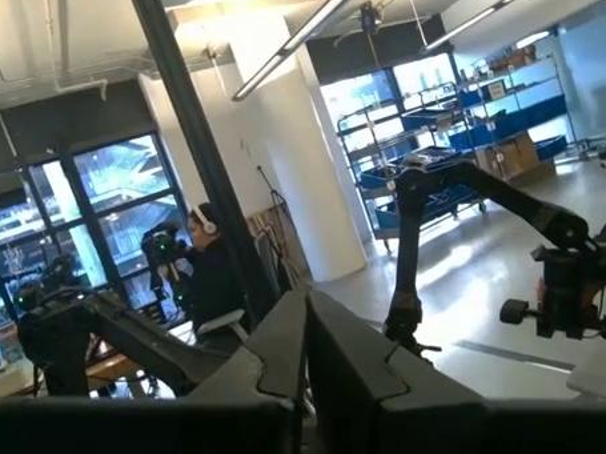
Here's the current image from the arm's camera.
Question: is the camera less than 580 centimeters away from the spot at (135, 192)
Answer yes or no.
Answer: yes

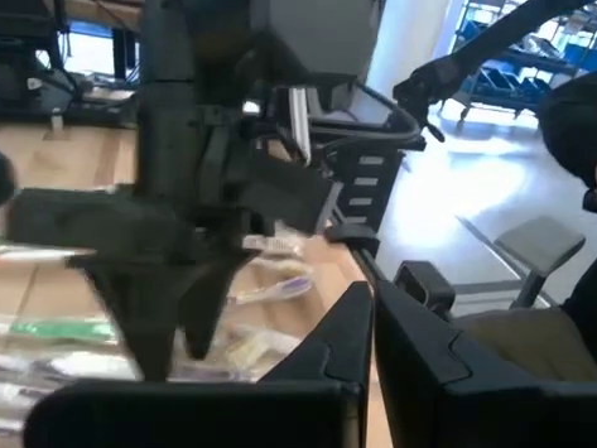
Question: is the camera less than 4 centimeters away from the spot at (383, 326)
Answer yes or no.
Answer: no

